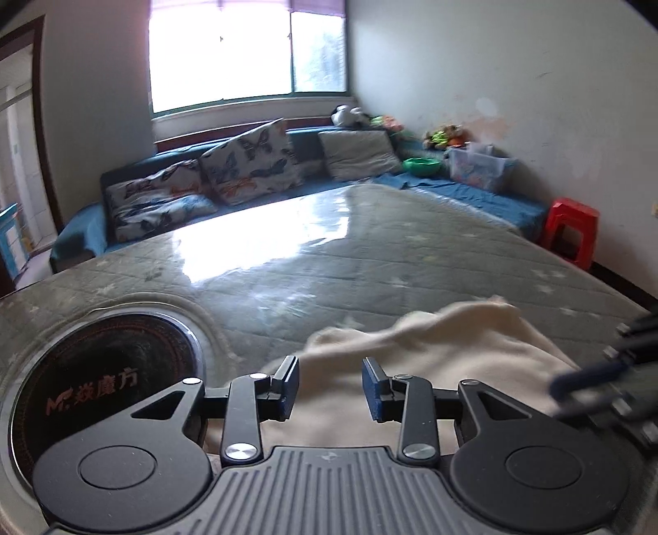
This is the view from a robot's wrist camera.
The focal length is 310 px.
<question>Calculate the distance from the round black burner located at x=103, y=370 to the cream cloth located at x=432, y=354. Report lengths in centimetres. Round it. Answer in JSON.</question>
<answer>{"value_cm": 30}</answer>
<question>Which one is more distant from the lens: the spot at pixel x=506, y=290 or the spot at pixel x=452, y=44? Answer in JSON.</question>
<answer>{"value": "spot at pixel x=452, y=44"}</answer>
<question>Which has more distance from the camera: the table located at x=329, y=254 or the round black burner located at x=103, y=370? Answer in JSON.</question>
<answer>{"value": "table"}</answer>
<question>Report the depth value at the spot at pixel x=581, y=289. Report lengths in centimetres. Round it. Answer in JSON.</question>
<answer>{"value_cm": 30}</answer>
